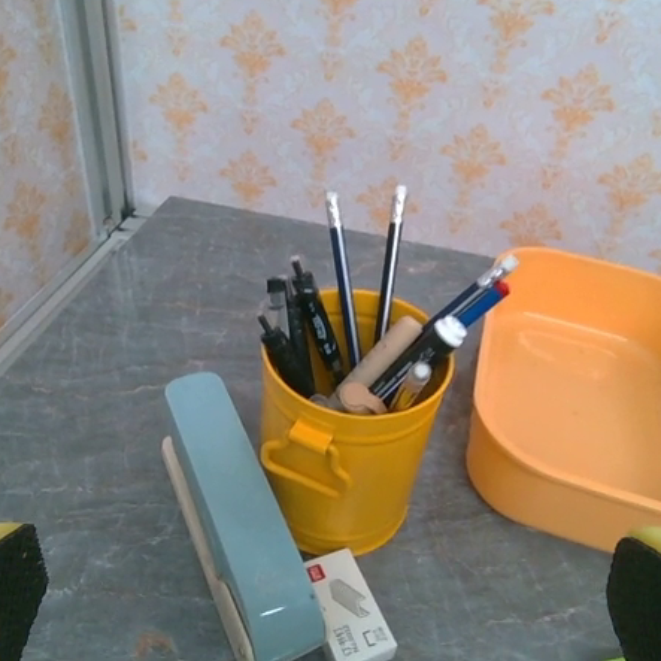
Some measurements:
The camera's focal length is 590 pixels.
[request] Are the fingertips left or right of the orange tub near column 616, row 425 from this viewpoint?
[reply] left
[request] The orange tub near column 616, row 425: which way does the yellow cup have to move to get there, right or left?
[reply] right
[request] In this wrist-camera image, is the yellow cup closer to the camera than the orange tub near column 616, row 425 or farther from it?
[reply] closer
